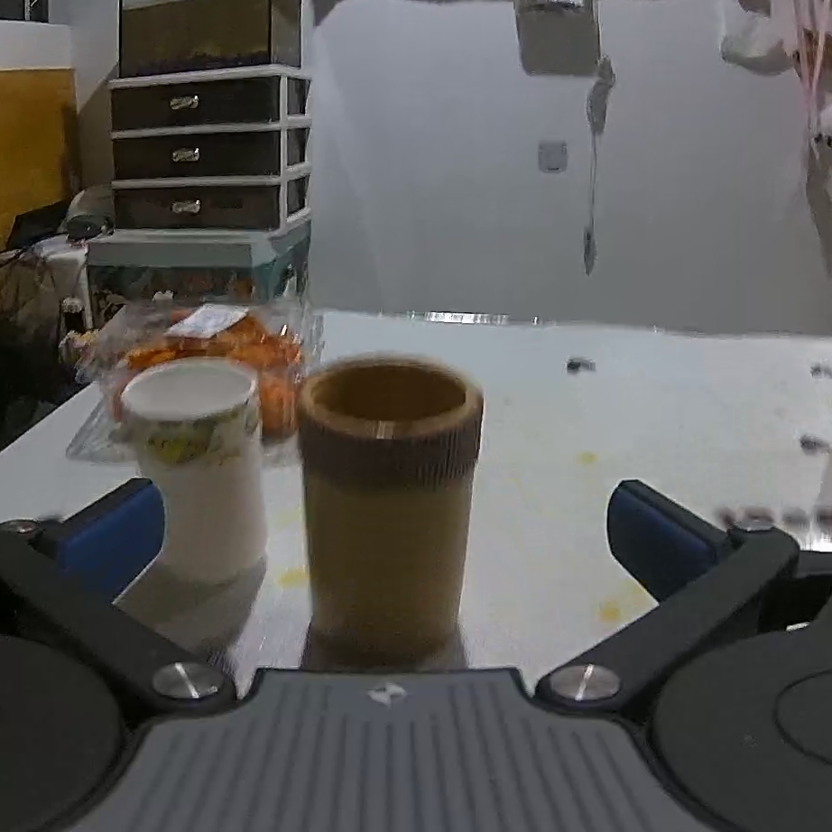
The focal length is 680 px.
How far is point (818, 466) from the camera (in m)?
0.41
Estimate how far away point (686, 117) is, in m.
1.13
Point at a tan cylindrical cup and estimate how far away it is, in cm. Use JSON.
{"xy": [389, 437], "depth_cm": 23.3}
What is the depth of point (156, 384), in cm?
31.1
